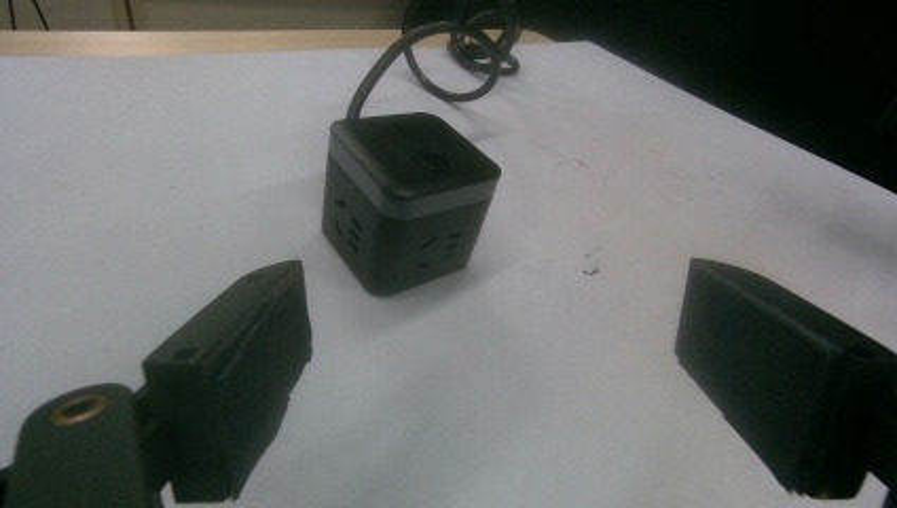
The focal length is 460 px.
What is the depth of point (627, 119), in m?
0.457
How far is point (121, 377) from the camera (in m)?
0.152
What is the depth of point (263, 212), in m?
0.231
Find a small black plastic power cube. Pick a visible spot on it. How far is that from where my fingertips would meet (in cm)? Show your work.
Where the fingertips would meet: pixel (487, 284), depth ≈ 11.4 cm
Small black plastic power cube: pixel (413, 178), depth ≈ 17.8 cm
Forward = object depth − fingertip depth = 17.8 − 11.4 = 6.4 cm
Right of the fingertips ≈ -2.3 cm
Down from the fingertips ≈ -3.7 cm
Distance = √(forward² + right² + down²) = √(6.4² + (-2.3)² + (-3.7)²) = 7.7 cm
